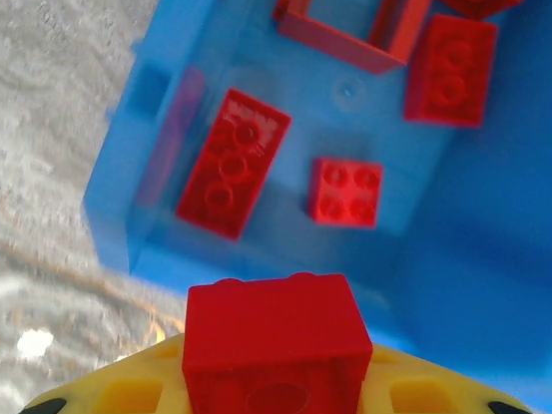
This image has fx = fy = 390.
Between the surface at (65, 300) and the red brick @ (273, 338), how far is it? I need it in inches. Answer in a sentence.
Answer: Between the red brick @ (273, 338) and the surface at (65, 300), the distance is 7.1 inches.
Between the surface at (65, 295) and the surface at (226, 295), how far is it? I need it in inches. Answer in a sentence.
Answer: Between the surface at (226, 295) and the surface at (65, 295), the distance is 6.6 inches.
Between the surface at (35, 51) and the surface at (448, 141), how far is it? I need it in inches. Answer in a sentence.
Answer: Between the surface at (448, 141) and the surface at (35, 51), the distance is 8.5 inches.
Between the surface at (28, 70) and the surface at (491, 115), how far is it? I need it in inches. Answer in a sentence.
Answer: Between the surface at (491, 115) and the surface at (28, 70), the distance is 8.9 inches.
